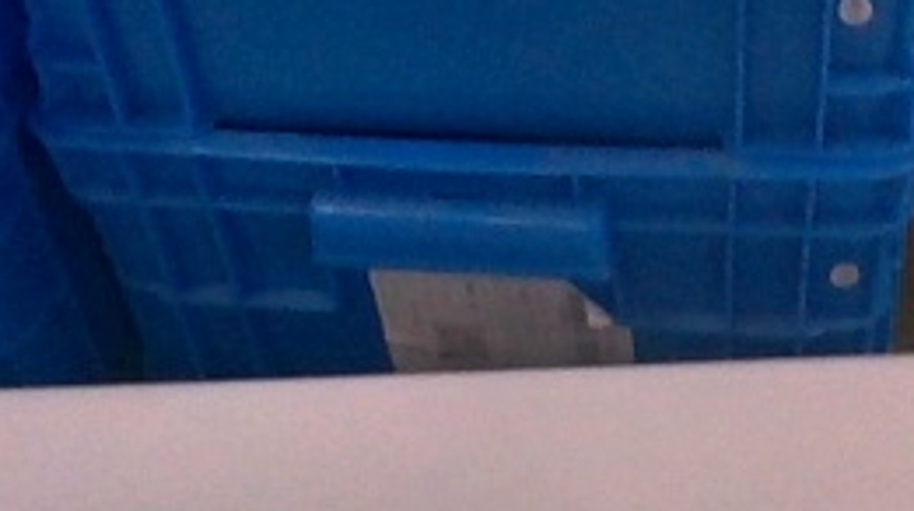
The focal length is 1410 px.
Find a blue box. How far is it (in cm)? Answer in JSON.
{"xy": [246, 239], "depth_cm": 51.7}
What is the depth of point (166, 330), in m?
0.56
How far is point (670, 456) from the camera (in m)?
0.44
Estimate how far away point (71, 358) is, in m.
0.56
